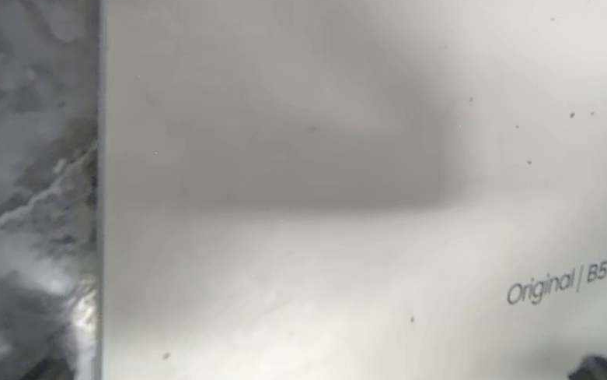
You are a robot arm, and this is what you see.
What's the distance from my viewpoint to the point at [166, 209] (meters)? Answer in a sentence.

The distance between the lens and the point at [166, 209] is 0.103 meters.

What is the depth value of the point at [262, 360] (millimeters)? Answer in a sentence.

The point at [262, 360] is at a depth of 124 millimeters.

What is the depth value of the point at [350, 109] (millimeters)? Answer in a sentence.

The estimated depth of the point at [350, 109] from the camera is 108 millimeters.

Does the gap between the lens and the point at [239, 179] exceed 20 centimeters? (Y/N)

N

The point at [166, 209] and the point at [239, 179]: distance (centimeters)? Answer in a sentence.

In the real scene, the point at [166, 209] and the point at [239, 179] are separated by 1.5 centimeters, point to point.

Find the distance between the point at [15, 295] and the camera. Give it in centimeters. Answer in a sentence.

The camera is separated from the point at [15, 295] by 10.0 centimeters.

